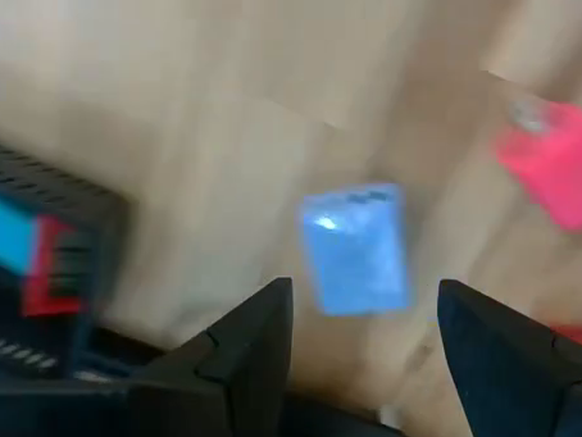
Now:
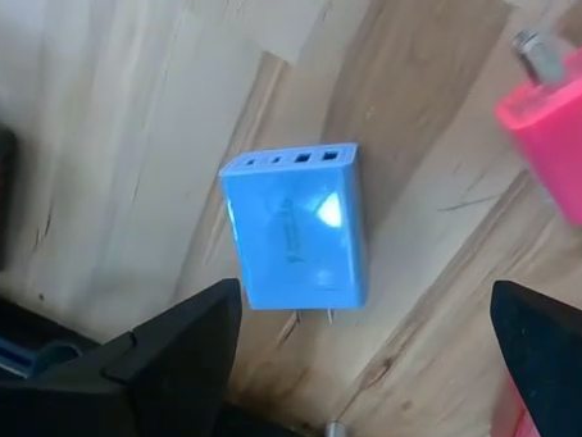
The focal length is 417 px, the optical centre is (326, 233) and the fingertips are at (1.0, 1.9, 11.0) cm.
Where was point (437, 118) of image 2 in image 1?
[452, 160]
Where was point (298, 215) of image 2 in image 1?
[358, 240]
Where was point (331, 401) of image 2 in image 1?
[383, 387]
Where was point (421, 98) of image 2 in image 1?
[438, 146]
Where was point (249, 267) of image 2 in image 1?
[323, 282]
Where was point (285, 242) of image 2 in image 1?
[350, 261]
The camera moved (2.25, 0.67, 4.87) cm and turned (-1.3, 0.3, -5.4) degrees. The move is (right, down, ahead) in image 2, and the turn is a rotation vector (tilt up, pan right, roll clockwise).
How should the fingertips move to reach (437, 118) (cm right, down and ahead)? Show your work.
Match in image 1: (452, 160)
Lens distortion: small
With the camera's turn undone = (452, 160) rotated by (1.3, -0.3, 5.4) degrees = (457, 162)
Disparity in y = 162 - 118 = 44 px
Pixels from centre = 162 - 233 = -71 px
Depth = (focal length × move down - pixels from centre × move ahead) / disparity = (417 × 0.67 - (-71) × 4.87) / 44 = (279.39 - (-345.77)) / 44 = 625.16 / 44 = 14.2 cm
Right of the camera = (x - centre x) × depth / focal length = (437 - 326) × 14.2 / 417 = 3.8 cm
Down from the camera = (y - centre y) × depth / focal length = (118 - 233) × 14.2 / 417 = -3.9 cm
Offset = (right, down, depth) - fingertips = (3.8, -3.9, 14.2) - (1.0, 1.9, 11.0) = (2.8, -5.8, 3.2) cm
Is that point where the fingertips would close? no
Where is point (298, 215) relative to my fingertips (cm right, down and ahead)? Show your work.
Match in image 1: (358, 240)
Lens distortion: small
With the camera's turn undone = (358, 240) rotated by (1.3, -0.3, 5.4) degrees = (355, 233)
Disparity in x = 355 - 298 = 57 px
Pixels from centre = 355 - 326 = 29 px
Depth = (focal length × move right - pixels from centre × move ahead) / disparity = (417 × 2.25 - 29 × 4.87) / 57 = (938.25 - 141.23) / 57 = 797.02 / 57 = 14.0 cm
Right of the camera = (x - centre x) × depth / focal length = (298 - 326) × 14.0 / 417 = -0.9 cm
Down from the camera = (y - centre y) × depth / focal length = (215 - 233) × 14.0 / 417 = -0.6 cm
Offset = (right, down, depth) - fingertips = (-0.9, -0.6, 14.0) - (1.0, 1.9, 11.0) = (-1.9, -2.5, 3.0) cm
Is that point where the fingertips would close? no
